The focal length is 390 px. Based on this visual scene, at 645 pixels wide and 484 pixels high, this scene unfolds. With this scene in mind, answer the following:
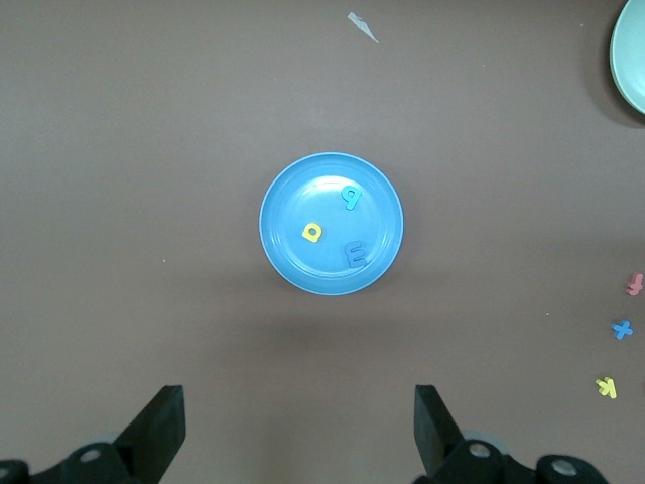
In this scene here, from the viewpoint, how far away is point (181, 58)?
53.4 cm

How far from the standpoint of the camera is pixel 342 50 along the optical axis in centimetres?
53.1

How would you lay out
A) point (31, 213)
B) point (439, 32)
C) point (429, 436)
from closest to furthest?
point (429, 436), point (439, 32), point (31, 213)

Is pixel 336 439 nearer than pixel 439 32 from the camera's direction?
No

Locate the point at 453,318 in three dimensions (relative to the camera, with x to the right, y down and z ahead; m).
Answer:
(0.190, 0.107, 0.583)

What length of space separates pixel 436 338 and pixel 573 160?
32.1 cm

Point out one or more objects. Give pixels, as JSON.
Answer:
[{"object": "pale green plate", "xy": [633, 54]}]

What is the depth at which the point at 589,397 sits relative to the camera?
1.965 ft

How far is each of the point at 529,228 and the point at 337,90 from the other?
1.112 ft

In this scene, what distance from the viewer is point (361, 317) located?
58.4 cm

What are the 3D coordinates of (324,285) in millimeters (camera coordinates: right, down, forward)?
(-2, 57, 563)

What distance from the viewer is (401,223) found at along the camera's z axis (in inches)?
21.10

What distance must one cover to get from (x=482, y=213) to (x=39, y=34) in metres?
0.66

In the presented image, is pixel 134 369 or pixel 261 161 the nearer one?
pixel 261 161

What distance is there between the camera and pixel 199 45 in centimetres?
53.1

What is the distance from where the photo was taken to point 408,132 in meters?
0.55

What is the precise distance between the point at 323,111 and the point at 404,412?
18.43 inches

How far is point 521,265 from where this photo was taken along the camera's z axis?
22.46 inches
